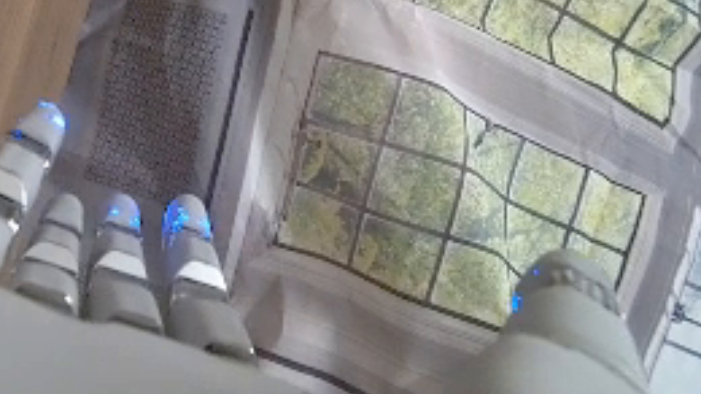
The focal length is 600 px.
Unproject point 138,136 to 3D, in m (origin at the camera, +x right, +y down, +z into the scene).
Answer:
(-0.192, -0.051, 0.516)

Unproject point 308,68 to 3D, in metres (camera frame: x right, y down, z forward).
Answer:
(-0.039, -0.102, 0.523)

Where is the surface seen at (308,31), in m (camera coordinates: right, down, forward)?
(-0.039, -0.132, 0.519)

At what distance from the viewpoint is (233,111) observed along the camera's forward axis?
523 mm

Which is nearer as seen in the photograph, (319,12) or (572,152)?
(319,12)

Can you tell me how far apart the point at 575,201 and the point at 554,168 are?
35 millimetres

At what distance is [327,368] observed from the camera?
0.550m

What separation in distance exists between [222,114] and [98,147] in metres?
0.119

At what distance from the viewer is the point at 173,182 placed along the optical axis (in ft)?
1.714

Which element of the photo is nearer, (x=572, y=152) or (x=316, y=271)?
(x=316, y=271)

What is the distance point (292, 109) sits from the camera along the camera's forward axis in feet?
1.739

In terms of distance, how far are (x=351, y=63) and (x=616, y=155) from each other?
267 mm

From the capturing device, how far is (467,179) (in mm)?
535

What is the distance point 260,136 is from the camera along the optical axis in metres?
0.533

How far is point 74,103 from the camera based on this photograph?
0.509 m

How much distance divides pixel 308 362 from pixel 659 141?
0.381 meters

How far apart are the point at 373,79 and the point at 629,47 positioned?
26.3 centimetres

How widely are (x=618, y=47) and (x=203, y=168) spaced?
15.66 inches

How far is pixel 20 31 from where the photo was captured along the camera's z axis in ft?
1.073

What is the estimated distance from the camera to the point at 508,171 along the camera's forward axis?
579 millimetres
